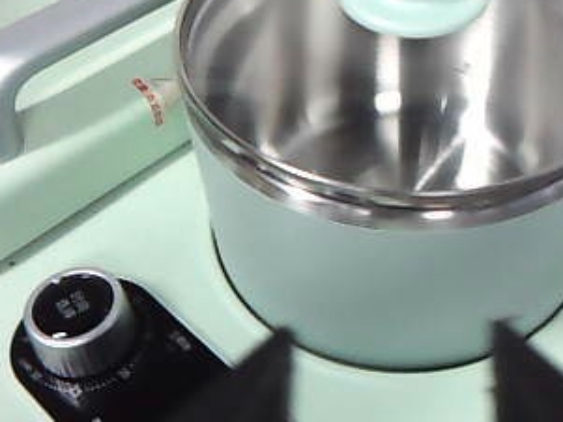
### Which of the surface at <8, 230> and the surface at <487, 6> is at the greater distance from the camera?
the surface at <8, 230>

### Is the separation between the surface at <244, 346> and the camera under 0.53 m?
yes

### Could you estimate how far the surface at <395, 204> is from the camera?
~0.229 m

### Can you tell how far the surface at <2, 378> is from the camera?
~0.308 m

### Using depth, how far is the surface at <86, 351> from the surface at <395, 204>?
~0.124 m

